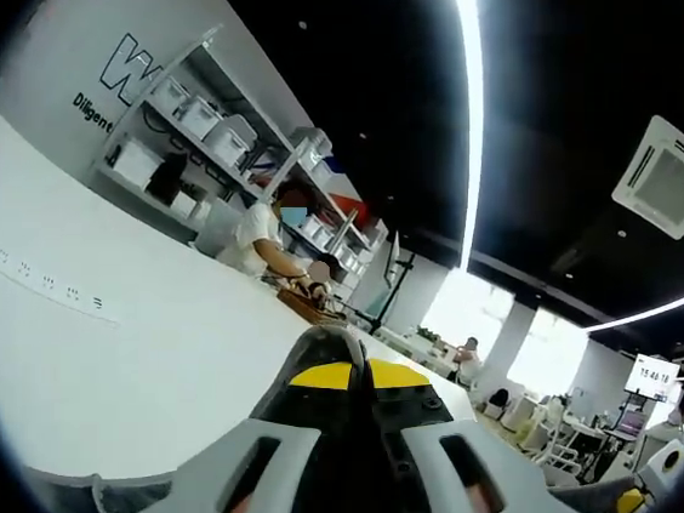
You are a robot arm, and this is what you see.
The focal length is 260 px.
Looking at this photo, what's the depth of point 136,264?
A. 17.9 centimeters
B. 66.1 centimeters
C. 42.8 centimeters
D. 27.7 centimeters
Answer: C. 42.8 centimeters
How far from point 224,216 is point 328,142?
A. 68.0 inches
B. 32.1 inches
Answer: A. 68.0 inches
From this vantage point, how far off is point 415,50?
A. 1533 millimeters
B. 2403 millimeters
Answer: A. 1533 millimeters
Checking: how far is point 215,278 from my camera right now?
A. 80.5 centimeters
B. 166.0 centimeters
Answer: A. 80.5 centimeters
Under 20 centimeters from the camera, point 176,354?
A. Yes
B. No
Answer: B. No
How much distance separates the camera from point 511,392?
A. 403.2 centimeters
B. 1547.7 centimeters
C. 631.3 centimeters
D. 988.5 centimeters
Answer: A. 403.2 centimeters
